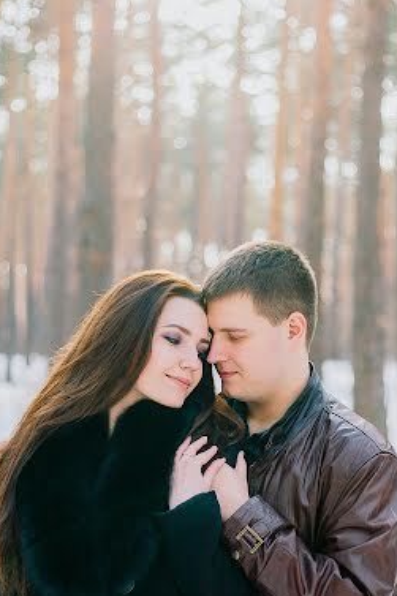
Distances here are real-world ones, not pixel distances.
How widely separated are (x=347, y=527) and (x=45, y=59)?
2381 centimetres

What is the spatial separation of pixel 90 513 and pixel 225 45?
75.8 feet

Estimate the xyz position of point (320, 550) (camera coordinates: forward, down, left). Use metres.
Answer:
(2.36, 0.66, -0.32)

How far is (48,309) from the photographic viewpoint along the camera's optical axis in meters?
19.4

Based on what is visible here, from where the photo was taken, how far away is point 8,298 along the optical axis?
30.5m

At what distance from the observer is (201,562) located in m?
2.23

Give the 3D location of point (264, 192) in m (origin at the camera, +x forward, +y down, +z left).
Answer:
(46.46, -5.33, -3.36)

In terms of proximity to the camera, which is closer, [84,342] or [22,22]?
[84,342]

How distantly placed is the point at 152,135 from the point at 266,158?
18486 mm

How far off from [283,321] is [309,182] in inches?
381

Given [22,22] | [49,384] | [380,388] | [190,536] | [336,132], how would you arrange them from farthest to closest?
1. [336,132]
2. [22,22]
3. [380,388]
4. [49,384]
5. [190,536]

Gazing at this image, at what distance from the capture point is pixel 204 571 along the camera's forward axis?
223 cm

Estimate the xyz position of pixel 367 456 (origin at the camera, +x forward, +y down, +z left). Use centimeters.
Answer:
(234, 41, -44)

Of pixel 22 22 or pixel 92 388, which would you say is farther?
pixel 22 22

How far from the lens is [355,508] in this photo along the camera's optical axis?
226 cm

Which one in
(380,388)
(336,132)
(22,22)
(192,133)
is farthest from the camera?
(192,133)

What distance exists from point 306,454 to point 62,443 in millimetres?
660

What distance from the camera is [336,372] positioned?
27.5 meters

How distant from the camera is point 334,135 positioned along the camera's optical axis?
28.5 m

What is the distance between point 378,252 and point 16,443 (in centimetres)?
1027

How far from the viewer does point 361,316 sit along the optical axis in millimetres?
12025

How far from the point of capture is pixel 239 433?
103 inches

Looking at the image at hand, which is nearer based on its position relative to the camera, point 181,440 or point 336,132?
point 181,440
